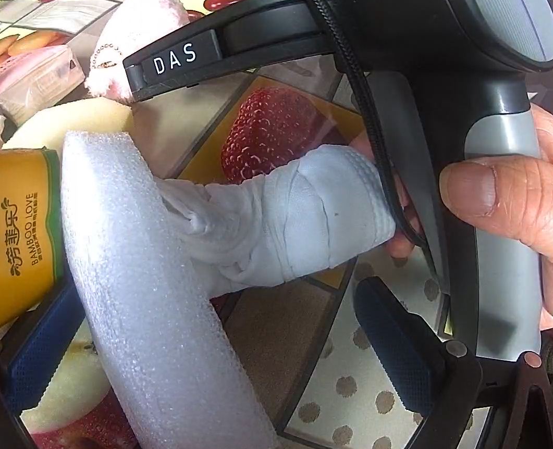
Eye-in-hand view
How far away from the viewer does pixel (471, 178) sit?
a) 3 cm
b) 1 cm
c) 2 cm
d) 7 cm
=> d
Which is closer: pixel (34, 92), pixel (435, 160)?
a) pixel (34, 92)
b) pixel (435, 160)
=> b
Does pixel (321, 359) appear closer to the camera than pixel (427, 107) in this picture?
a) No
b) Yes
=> a
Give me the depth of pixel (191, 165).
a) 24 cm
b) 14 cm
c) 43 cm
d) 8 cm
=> b
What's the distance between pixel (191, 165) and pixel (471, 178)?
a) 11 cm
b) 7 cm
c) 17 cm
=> a
